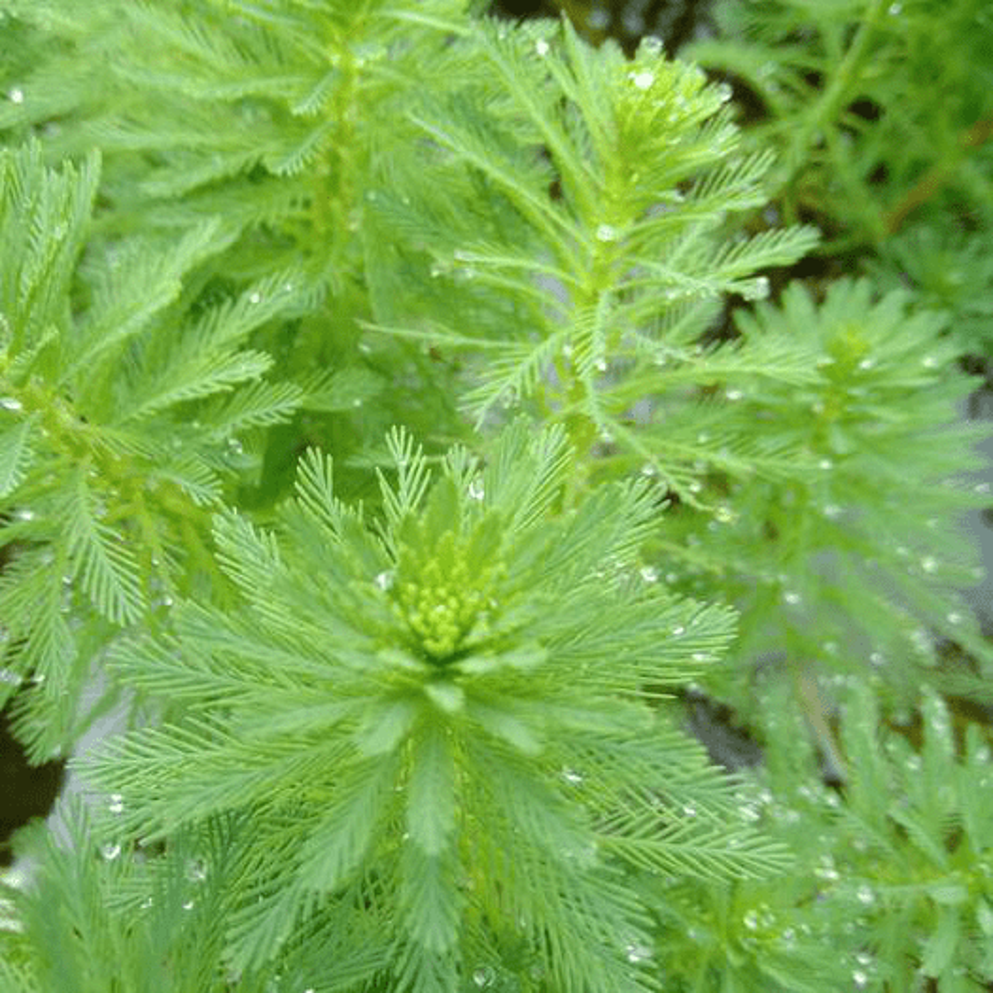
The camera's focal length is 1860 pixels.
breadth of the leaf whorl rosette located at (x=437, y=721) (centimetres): 7.0
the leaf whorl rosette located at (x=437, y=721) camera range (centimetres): 20.8
